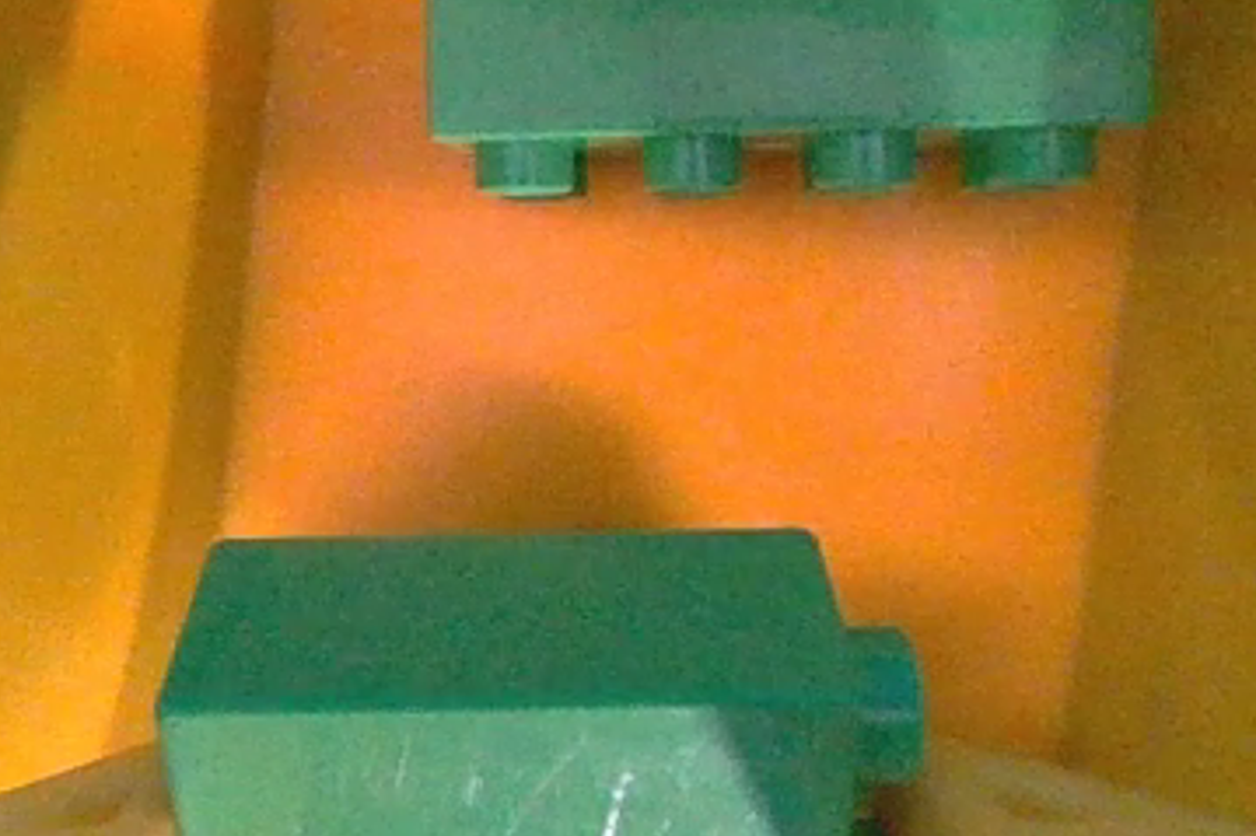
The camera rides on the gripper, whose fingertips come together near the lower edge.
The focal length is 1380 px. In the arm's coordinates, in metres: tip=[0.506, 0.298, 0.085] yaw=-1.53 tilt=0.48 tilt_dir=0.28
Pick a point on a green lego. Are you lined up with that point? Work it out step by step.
Green lego: pixel (519, 830)
Spot straight below the gripper: (557, 806)
Error right in the picture ≈ -0.001 m
Error up in the picture ≈ 0.003 m
Picture right, in the arm's axes = (cos(yaw), sin(yaw)) = (cos(-1.53), sin(-1.53)) = (0.041, -0.999)
Picture up, in the arm's axes = (-sin(yaw), cos(yaw)) = (0.999, 0.041)
Move = error right × picture right + error up × picture up = -0.001 × (0.041, -0.999) + 0.003 × (0.999, 0.041) = (0.003, 0.001) m
Target = tip + move = (0.506, 0.298) + (0.003, 0.001) = (0.509, 0.299) m
Length of the move = √(0.003² + 0.001²) = 0.003 m
Lined up (within 0.02 m)? 0.003 < 0.02, so yes
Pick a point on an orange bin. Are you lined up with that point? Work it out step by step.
Orange bin: pixel (8, 141)
Spot straight below the gripper: (557, 806)
Error right in the picture ≈ -0.043 m
Error up in the picture ≈ 0.048 m
Picture right, in the arm's axes = (cos(yaw), sin(yaw)) = (cos(-1.53), sin(-1.53)) = (0.041, -0.999)
Picture up, in the arm's axes = (-sin(yaw), cos(yaw)) = (0.999, 0.041)
Move = error right × picture right + error up × picture up = -0.043 × (0.041, -0.999) + 0.048 × (0.999, 0.041) = (0.046, 0.045) m
Target = tip + move = (0.506, 0.298) + (0.046, 0.045) = (0.552, 0.343) m
Length of the move = √(0.046² + 0.045²) = 0.064 m
Lined up (within 0.02 m)? 0.064 ≥ 0.02, so no
